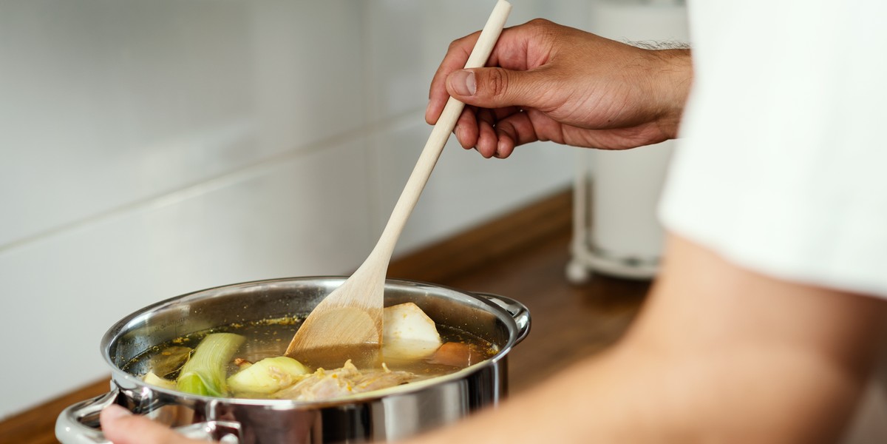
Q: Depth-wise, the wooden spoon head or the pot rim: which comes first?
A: Depth-wise, of the wooden spoon head and the pot rim, the nearer is the pot rim.
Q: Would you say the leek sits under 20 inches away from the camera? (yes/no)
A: no
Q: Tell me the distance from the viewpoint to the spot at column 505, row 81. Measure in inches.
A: Looking through the camera, the spot at column 505, row 81 is about 40.7 inches away.
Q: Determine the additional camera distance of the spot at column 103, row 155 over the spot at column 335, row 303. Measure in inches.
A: The depth of the spot at column 103, row 155 exceeds that of the spot at column 335, row 303 by 15.1 inches.
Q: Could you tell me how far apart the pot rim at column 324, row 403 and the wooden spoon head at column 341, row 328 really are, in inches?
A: The vector from the pot rim at column 324, row 403 to the wooden spoon head at column 341, row 328 has a length of 7.0 inches.
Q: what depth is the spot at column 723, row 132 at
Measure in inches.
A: The photo places the spot at column 723, row 132 at a depth of 23.4 inches.
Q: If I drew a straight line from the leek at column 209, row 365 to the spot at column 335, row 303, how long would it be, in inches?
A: The direct distance between the leek at column 209, row 365 and the spot at column 335, row 303 works out to 3.7 inches.
